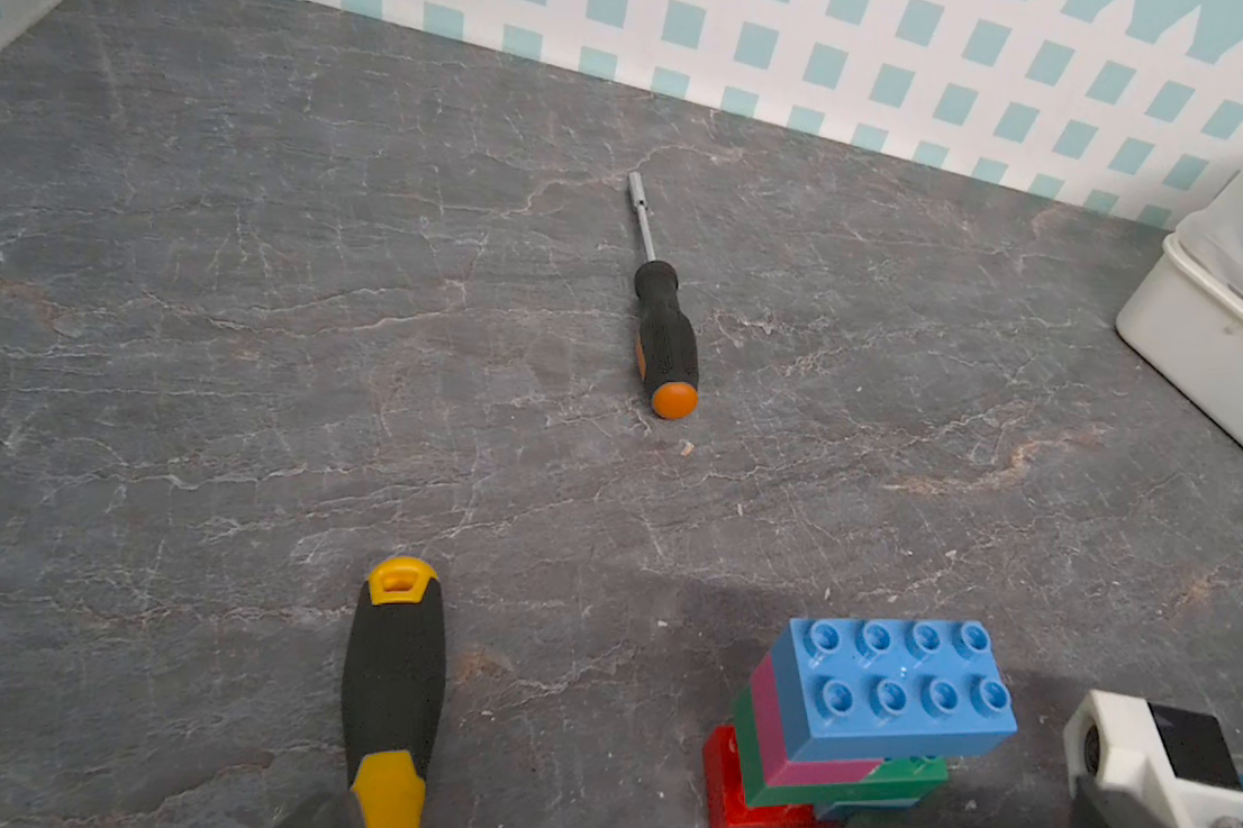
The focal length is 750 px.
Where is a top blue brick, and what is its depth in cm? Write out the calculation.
Location: (889, 685)
Edge pixels: (777, 691), (1001, 683)
Span in pixels = √((1001 - 777)² + (691 - 683)²) = 224 px
Physical span ≈ 6.7 cm
Depth = focal length × physical span / span in pixels = 750 × 6.7 / 224 = 22.4 cm
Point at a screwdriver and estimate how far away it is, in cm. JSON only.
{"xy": [664, 330], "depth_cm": 37.6}
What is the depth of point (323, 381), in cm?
33.8
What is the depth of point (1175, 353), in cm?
51.9
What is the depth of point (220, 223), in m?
0.38
